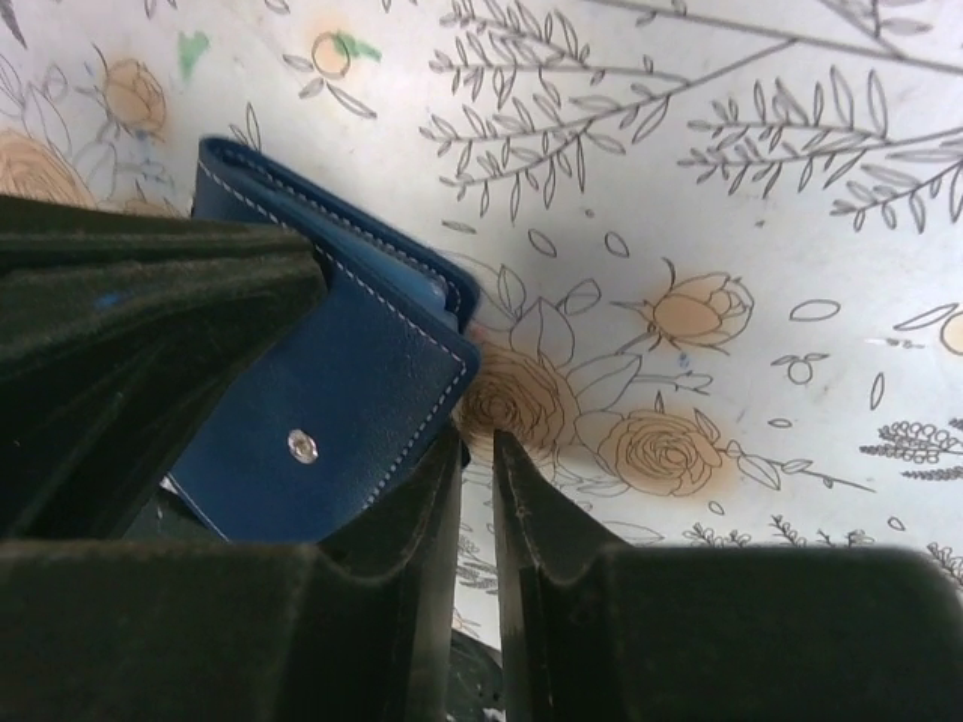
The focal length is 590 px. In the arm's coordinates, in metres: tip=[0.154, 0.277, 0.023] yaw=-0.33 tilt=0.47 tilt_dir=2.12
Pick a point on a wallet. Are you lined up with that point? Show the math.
Wallet: at (325, 424)
Spot straight below the gripper: (489, 423)
Offset right in the picture ≈ -0.034 m
Offset up in the picture ≈ 0.007 m
Picture right, in the arm's axes = (cos(yaw), sin(yaw)) = (cos(-0.33), sin(-0.33)) = (0.946, -0.324)
Picture up, in the arm's axes = (-sin(yaw), cos(yaw)) = (0.324, 0.946)
Move = offset right × picture right + offset up × picture up = -0.034 × (0.946, -0.324) + 0.007 × (0.324, 0.946) = (-0.030, 0.018) m
New position = tip + move = (0.154, 0.277) + (-0.030, 0.018) = (0.124, 0.295) m
Distance to move = √((-0.030)² + 0.018²) = 0.035 m
Lined up (within 0.02 m)? 0.035 ≥ 0.02, so no
